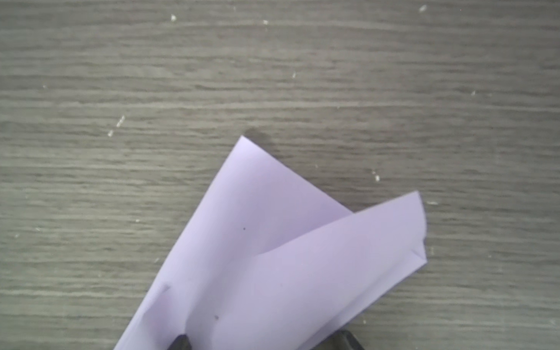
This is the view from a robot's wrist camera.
Q: How far is the spot at pixel x=523, y=163 away from the spot at pixel x=379, y=158 (cm)?
A: 5.2 centimetres
Q: What distance separates the spot at pixel x=122, y=293 from the camera (cm)?
A: 9.2 centimetres
Q: I'd like the distance from the camera to the spot at pixel x=256, y=28. Give it in cm.
A: 9.6 centimetres
Q: Between the spot at pixel x=256, y=28 and the spot at pixel x=122, y=293, how far is it (cm)?
A: 10.4 centimetres
